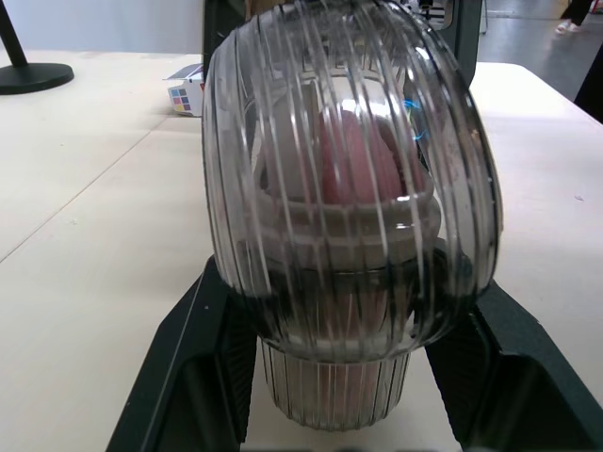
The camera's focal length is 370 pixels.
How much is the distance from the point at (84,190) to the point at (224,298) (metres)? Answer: roughly 0.214 m
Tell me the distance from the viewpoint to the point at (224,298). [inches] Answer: roughly 2.7 in
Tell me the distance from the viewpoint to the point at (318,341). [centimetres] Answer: roughly 6.3 cm
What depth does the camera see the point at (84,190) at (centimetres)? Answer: roughly 23.5 cm
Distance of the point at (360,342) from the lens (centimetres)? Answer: roughly 6.3 cm
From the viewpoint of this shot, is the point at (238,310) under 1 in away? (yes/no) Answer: no
